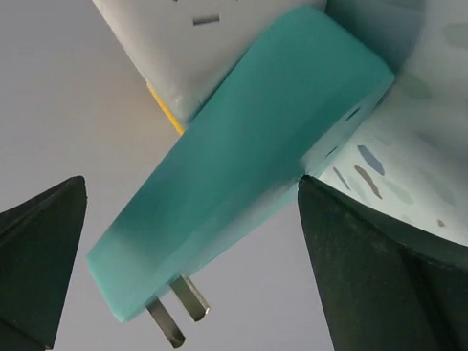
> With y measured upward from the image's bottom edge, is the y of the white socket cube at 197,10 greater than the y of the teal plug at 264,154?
Yes
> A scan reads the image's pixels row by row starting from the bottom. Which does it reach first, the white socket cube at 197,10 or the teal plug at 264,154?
The teal plug
